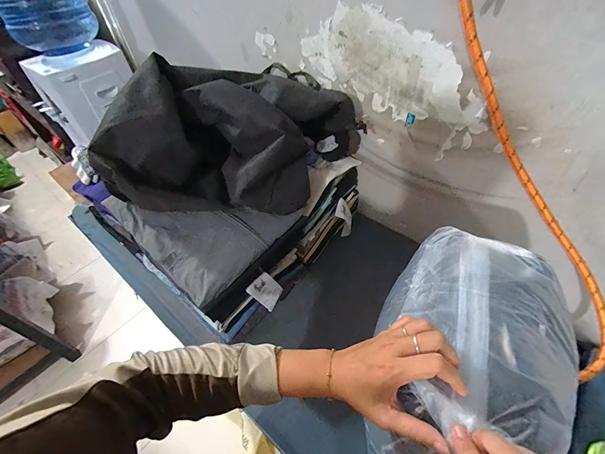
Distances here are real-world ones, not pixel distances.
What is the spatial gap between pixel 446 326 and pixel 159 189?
0.520 metres

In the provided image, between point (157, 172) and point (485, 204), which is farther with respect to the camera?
point (485, 204)

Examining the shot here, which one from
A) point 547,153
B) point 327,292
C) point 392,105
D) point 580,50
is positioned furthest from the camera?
point 327,292

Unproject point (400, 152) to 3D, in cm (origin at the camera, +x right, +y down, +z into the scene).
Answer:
(23.6, -18.1, 71.5)

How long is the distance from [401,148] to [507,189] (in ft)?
0.776

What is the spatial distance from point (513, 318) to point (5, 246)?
2148 mm

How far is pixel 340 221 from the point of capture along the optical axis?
0.873 meters

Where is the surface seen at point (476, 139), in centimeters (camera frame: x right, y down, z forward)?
(34.0, -17.1, 57.5)

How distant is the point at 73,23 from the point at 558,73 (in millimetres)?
1381

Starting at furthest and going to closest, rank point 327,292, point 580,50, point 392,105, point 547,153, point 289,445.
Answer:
point 327,292 > point 392,105 > point 289,445 > point 547,153 > point 580,50

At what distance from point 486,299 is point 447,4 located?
0.467 m

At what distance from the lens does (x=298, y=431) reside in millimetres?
580

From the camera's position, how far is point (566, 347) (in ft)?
1.043

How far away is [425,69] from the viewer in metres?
0.559

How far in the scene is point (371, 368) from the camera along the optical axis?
0.281m

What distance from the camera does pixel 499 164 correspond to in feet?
1.896

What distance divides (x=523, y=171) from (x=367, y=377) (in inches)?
18.26

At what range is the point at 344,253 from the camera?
2.746ft

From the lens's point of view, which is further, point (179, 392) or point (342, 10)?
point (342, 10)

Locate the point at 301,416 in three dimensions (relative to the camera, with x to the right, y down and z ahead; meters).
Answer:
(-0.001, 0.378, 0.589)

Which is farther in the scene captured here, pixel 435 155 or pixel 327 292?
pixel 327 292

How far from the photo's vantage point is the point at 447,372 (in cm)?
25.5

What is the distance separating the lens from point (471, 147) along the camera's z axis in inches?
23.35
